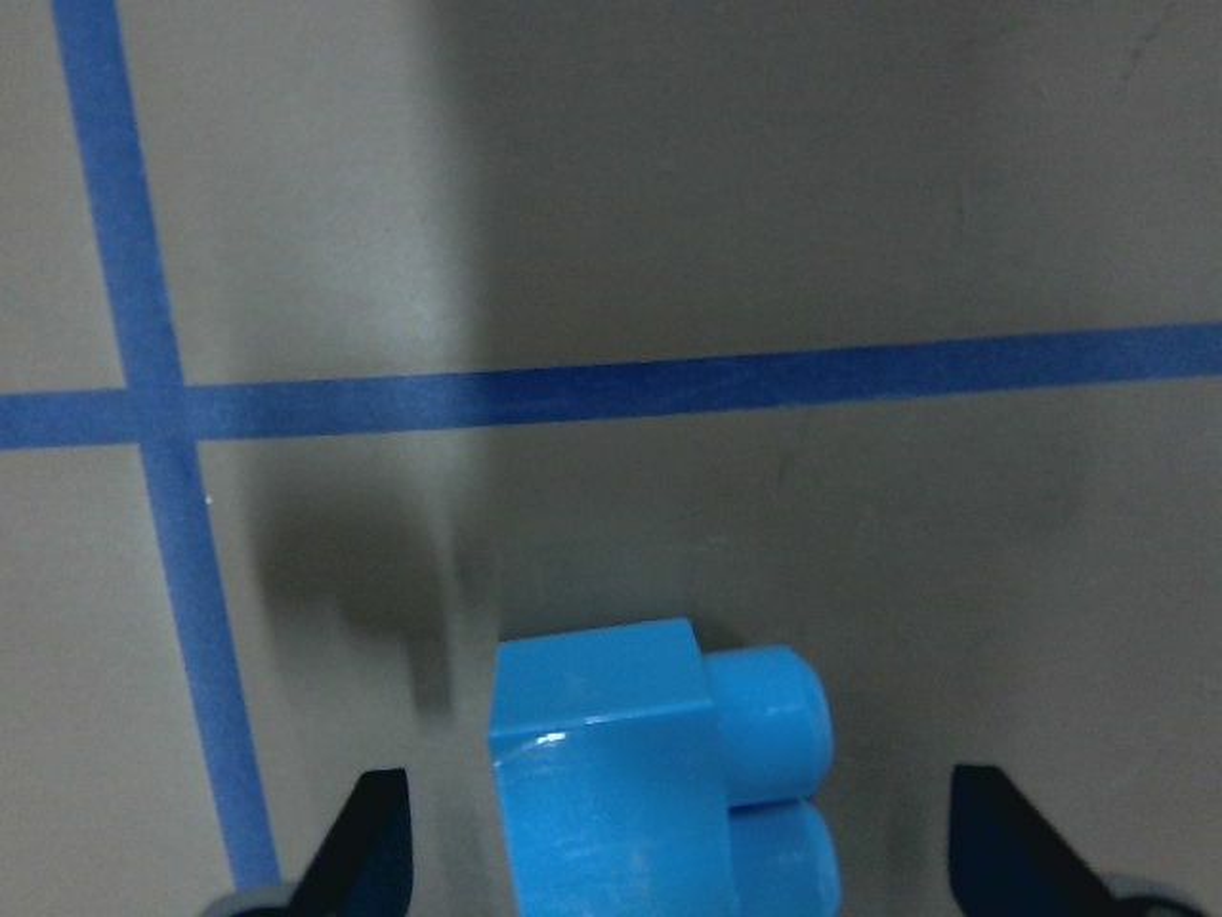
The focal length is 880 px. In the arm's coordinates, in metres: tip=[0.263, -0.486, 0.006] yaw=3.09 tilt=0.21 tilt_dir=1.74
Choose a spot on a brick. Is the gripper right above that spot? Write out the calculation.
Brick: at (640, 763)
Going straight down, the gripper lands at: (684, 778)
Error right in the image ≈ -0.009 m
Error up in the image ≈ 0.021 m
Image right, in the arm's axes = (cos(yaw), sin(yaw)) = (cos(3.09), sin(3.09)) = (-0.999, 0.052)
Image up, in the arm's axes = (-sin(yaw), cos(yaw)) = (-0.052, -0.999)
Move = error right × image right + error up × image up = -0.009 × (-0.999, 0.052) + 0.021 × (-0.052, -0.999) = (0.008, -0.021) m
New position = tip + move = (0.263, -0.486) + (0.008, -0.021) = (0.271, -0.507) m
Length of the move = √(0.008² + (-0.021)²) = 0.022 m
Lined up (within 0.02 m)? 0.022 ≥ 0.02, so no
